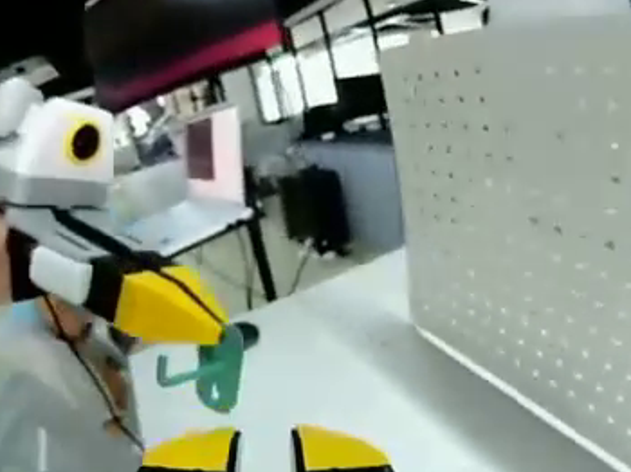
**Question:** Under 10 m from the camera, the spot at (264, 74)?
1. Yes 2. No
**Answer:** 1

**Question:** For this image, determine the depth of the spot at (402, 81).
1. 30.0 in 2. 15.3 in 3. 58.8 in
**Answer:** 2

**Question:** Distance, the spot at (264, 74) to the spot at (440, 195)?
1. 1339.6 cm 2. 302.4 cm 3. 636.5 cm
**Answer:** 3

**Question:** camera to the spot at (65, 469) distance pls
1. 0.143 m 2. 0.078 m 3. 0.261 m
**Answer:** 3

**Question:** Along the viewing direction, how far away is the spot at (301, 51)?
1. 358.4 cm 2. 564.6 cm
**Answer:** 2

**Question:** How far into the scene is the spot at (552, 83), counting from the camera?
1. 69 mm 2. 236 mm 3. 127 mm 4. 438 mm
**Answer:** 2

